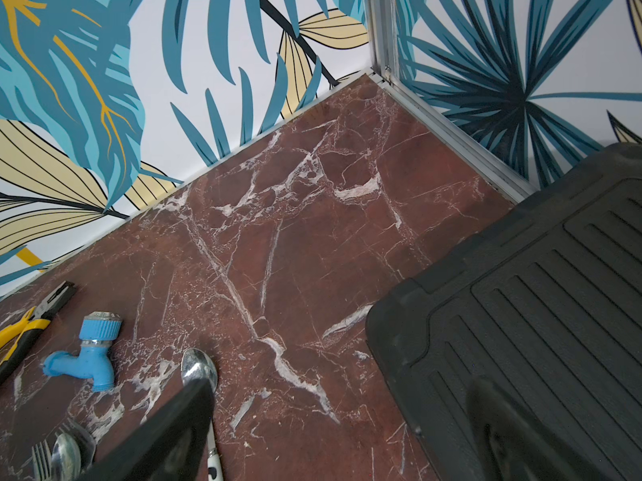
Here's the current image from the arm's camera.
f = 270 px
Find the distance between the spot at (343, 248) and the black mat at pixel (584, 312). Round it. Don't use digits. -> twenty-two centimetres
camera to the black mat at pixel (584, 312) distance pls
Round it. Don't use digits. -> seventeen centimetres
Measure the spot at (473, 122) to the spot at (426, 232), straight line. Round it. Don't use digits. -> twenty centimetres
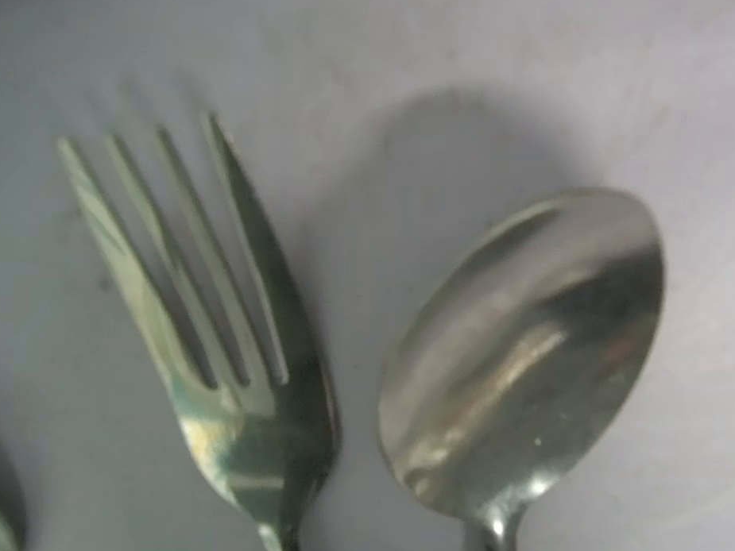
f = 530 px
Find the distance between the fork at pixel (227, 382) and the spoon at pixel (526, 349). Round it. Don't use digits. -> four centimetres
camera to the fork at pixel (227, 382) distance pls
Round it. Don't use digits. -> eight centimetres
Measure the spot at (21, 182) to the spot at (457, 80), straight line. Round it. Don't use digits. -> six centimetres
